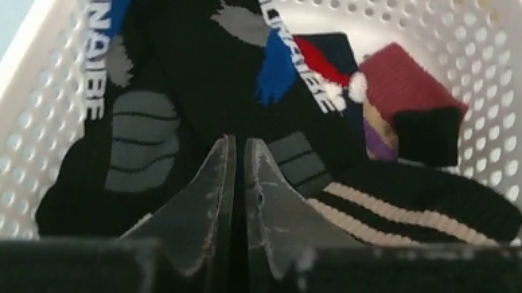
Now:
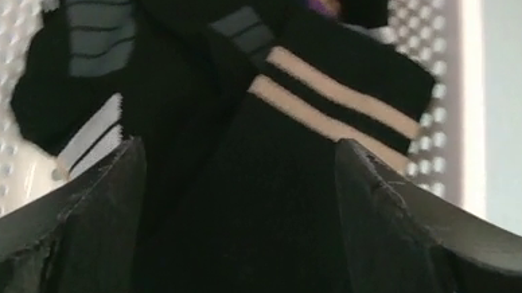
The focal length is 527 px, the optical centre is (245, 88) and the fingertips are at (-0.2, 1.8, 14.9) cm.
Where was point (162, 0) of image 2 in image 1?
[209, 118]
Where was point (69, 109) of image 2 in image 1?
[96, 226]
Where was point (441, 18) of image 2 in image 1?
[515, 162]
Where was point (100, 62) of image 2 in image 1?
[137, 177]
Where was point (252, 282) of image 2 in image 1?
out of view
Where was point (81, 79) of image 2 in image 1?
[115, 194]
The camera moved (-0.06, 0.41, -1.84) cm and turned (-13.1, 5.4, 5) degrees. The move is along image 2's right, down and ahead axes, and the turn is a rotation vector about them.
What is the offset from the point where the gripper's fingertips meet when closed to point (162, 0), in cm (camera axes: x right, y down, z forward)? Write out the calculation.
Same point in image 1: (209, 118)
Lens distortion: small
Corrected for the turn = (209, 118) rotated by (13.1, -5.4, -5) degrees = (155, 2)
Parallax in x = 155 - 162 = -7 px, too small to triangulate
Depth ≈ 29.5 cm
Right of the camera = (x - centre x) × depth / focal length = (162 - 245) × 29.5 / 527 = -4.6 cm
Down from the camera = (y - centre y) × depth / focal length = (0 - 88) × 29.5 / 527 = -4.9 cm
Offset = (right, down, depth) - fingertips = (-4.6, -4.9, 29.5) - (-0.2, 1.8, 14.9) = (-4.4, -6.7, 14.6) cm
Between the fingers? no
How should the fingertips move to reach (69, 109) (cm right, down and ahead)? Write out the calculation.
Same point in image 1: (96, 226)
Lens distortion: small
Corrected for the turn = (96, 226) rotated by (13.1, -5.4, -5) degrees = (55, 119)
Parallax in x = 55 - 69 = -14 px
Pixels from centre = 55 - 245 = -190 px
Depth = (focal length × move right - pixels from centre × move ahead) / parallax = (527 × (-0.06) - (-190) × (-1.84)) / (-14) = (-31.62 - 349.6) / (-14) = -381.22 / (-14) = 27.2 cm
Right of the camera = (x - centre x) × depth / focal length = (69 - 245) × 27.2 / 527 = -9.1 cm
Down from the camera = (y - centre y) × depth / focal length = (109 - 88) × 27.2 / 527 = 1.1 cm
Offset = (right, down, depth) - fingertips = (-9.1, 1.1, 27.2) - (-0.2, 1.8, 14.9) = (-8.9, -0.7, 12.3) cm
Between the fingers? no
